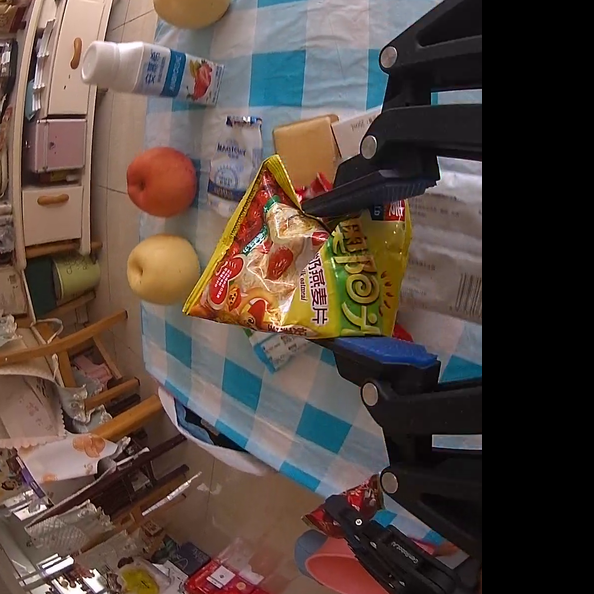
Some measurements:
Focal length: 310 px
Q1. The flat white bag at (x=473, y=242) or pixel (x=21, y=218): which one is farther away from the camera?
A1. Pixel (x=21, y=218).

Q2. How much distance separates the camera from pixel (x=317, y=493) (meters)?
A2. 0.334 metres.

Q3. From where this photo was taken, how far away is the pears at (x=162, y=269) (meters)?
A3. 0.305 metres.

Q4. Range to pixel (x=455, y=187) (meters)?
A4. 0.133 metres.

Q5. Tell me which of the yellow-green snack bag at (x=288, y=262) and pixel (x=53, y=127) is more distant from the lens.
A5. Pixel (x=53, y=127).

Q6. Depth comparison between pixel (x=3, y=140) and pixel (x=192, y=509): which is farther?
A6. Pixel (x=192, y=509).

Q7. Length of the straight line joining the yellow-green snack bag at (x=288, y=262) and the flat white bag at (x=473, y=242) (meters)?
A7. 0.115 metres.

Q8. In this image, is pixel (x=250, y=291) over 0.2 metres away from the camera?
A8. No.

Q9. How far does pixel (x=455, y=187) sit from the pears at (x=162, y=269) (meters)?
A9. 0.266 metres.

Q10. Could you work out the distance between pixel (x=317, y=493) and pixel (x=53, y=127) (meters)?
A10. 1.367 metres.

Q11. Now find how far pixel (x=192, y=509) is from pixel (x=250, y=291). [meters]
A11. 2.444 metres.

